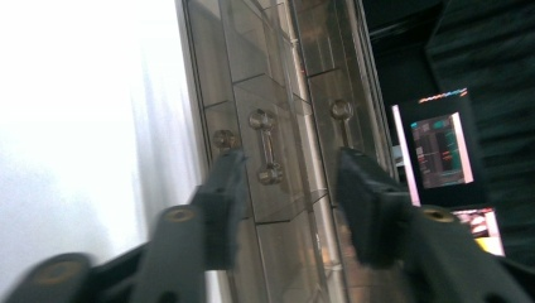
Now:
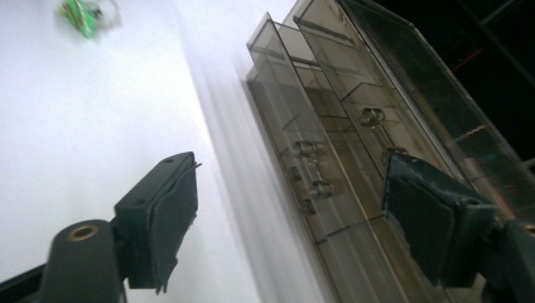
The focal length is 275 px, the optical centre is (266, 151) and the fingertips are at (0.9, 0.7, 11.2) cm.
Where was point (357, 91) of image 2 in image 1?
[330, 75]
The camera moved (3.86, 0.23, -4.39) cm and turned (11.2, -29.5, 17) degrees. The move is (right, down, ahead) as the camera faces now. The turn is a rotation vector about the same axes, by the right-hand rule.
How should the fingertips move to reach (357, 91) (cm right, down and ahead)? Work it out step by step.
In image 1: (330, 75)
Lens distortion: small
Corrected for the turn = (330, 75) rotated by (-11.2, 29.5, -17) degrees = (481, 75)
Shift in x = 481 - 357 = 124 px
Pixels from centre = 481 - 266 = 215 px
Depth = (focal length * move right - pixels from centre * move ahead) / shift = (275 * 3.86 - 215 * (-4.39)) / 124 = (1061.5 - (-943.85)) / 124 = 2005.35 / 124 = 16.2 cm
Right of the camera = (x - centre x) * depth / focal length = (357 - 266) * 16.2 / 275 = 5.4 cm
Down from the camera = (y - centre y) * depth / focal length = (91 - 151) * 16.2 / 275 = -3.5 cm
Offset = (right, down, depth) - fingertips = (5.4, -3.5, 16.2) - (0.9, 0.7, 11.2) = (4.5, -4.2, 5.0) cm
If I closed now, would that point be between the fingertips? no
